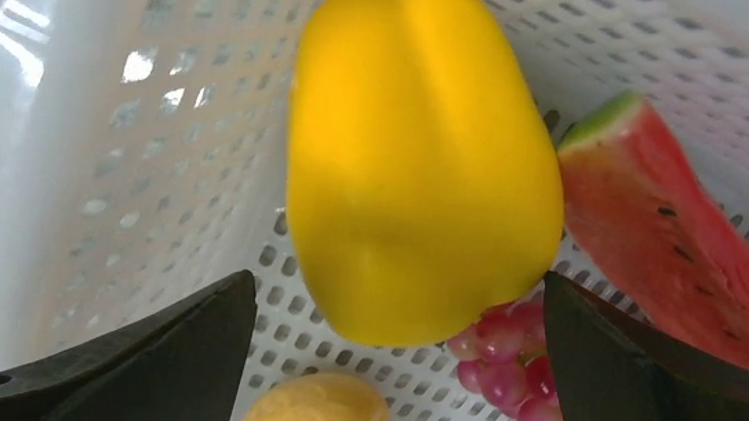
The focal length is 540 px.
answer left or right: which way must the white basket at (135,26) move to be horizontally centred in the image? Format: JSON

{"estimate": "right"}

Which side of the image would the white basket at (135,26) move toward on its way to the watermelon slice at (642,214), the left or the right? Format: JSON

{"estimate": "right"}

To bring the watermelon slice over to the white basket at (135,26), does the robot need to move it down or up in the image? Format: JSON

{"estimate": "up"}

